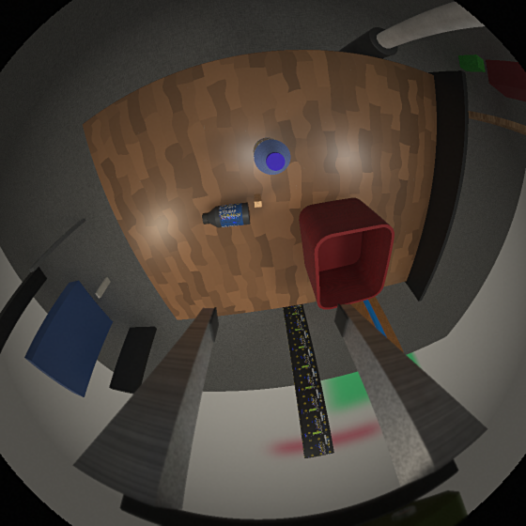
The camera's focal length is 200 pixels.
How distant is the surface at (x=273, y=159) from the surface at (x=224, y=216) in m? 0.222 m
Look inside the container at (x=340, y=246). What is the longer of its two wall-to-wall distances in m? 0.232 m
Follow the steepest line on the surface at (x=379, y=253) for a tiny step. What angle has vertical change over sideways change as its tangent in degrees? 90 degrees
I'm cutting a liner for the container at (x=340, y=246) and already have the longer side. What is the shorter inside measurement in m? 0.188 m
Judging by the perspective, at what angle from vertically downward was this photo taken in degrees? 38 degrees
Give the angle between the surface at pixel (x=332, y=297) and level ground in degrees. 90 degrees
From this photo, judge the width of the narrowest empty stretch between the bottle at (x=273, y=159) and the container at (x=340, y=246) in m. 0.149 m
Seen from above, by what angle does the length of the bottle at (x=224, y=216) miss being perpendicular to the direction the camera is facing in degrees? 4 degrees
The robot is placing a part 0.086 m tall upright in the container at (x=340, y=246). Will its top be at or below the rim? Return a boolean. true
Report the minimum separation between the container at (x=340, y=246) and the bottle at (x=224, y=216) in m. 0.135 m
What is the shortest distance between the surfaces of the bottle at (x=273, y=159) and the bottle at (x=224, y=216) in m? 0.102 m
